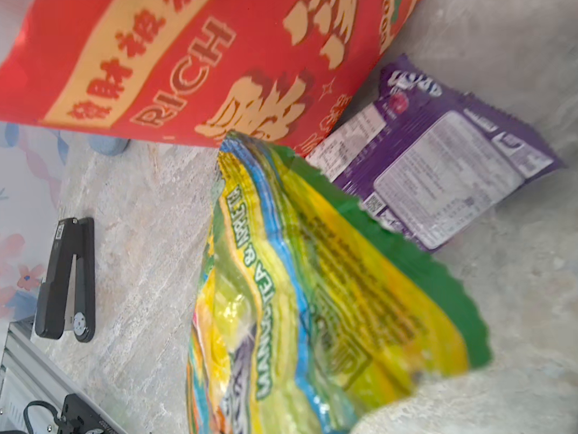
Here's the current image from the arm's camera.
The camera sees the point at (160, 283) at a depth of 40.0cm.
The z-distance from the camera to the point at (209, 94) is 17.4cm.
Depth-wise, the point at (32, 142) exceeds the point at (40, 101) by 42.5cm.
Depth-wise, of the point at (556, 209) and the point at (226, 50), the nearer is the point at (226, 50).
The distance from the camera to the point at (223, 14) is 14.7cm.
